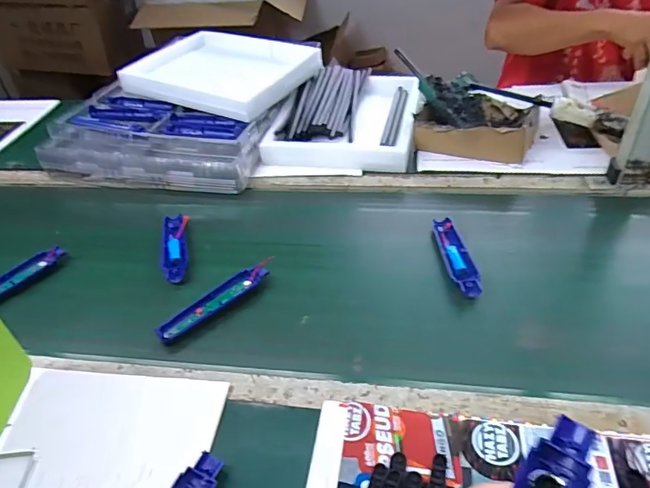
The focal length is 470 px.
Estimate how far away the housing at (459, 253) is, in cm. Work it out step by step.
Edge pixels: (435, 219), (475, 298)
Actual span ≈ 12.9 cm
Span in the image = √((475 − 435)² + (298 − 219)²) = 89 px
Depth = focal length × actual span / span in the image = 470 × 12.9 / 89 = 68.1 cm
